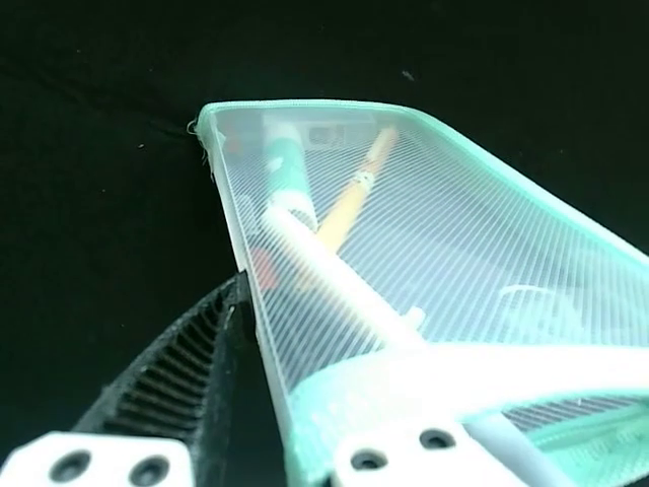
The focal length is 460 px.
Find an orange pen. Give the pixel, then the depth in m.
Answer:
(350, 194), 0.218 m

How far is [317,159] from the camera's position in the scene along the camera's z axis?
0.223 metres

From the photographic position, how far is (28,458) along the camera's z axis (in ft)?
0.226

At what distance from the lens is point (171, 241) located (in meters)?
0.229

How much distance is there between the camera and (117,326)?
227 mm

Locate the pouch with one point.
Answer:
(456,234)

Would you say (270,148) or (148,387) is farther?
(270,148)

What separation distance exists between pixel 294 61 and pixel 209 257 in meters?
0.112

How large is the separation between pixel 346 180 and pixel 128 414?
0.158m

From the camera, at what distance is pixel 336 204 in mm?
213

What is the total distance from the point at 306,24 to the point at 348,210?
106 mm

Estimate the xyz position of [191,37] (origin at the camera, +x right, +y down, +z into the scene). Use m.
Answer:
(-0.070, -0.109, 0.243)

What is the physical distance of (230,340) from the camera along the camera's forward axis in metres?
0.113

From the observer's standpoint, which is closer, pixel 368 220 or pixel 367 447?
pixel 367 447

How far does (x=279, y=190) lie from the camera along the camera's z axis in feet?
0.656

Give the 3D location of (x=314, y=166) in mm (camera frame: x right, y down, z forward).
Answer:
(-4, -37, 220)

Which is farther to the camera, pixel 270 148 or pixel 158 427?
pixel 270 148

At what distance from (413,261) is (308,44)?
0.129 meters

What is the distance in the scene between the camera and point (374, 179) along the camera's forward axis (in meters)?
0.225
